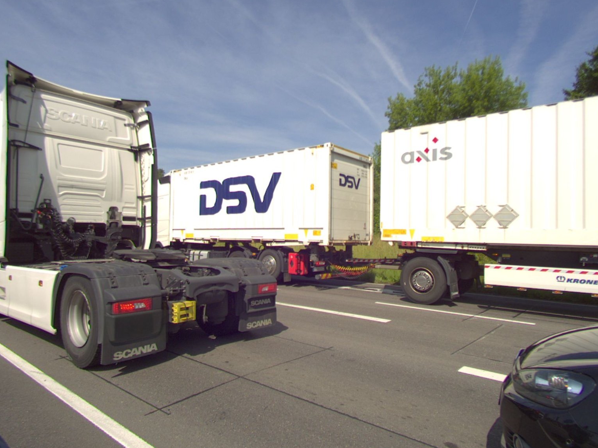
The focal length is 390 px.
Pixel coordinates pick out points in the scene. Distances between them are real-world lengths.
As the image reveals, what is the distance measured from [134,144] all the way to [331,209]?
5128mm

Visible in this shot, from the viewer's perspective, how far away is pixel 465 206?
8.39 m

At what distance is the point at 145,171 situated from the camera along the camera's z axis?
7.79 metres

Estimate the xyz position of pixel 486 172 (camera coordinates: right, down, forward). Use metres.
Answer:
(3.83, -1.03, 8.20)

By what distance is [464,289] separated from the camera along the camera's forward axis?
847 centimetres

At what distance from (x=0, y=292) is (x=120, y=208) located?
7.83ft

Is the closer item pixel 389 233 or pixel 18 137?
pixel 18 137

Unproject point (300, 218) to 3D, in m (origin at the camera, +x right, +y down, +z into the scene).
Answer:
(0.03, -0.16, 11.09)

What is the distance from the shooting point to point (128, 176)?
24.9 feet

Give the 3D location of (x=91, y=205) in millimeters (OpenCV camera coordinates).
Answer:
(-3787, -326, 6985)

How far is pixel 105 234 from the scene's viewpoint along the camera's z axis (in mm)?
7575

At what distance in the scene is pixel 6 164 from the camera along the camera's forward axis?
576 cm

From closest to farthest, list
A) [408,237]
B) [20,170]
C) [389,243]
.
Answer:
[20,170], [408,237], [389,243]

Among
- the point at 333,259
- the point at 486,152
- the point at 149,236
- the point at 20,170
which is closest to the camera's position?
the point at 20,170

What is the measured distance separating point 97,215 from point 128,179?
37.3 inches

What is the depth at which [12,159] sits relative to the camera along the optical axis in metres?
6.03

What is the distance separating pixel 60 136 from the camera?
21.9 feet

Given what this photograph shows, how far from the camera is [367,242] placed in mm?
10680

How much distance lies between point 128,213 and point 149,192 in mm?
563

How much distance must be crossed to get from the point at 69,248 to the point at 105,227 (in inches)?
30.2

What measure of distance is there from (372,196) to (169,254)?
23.0ft

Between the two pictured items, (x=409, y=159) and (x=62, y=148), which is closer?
(x=62, y=148)

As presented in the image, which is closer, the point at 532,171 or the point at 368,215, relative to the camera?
the point at 532,171
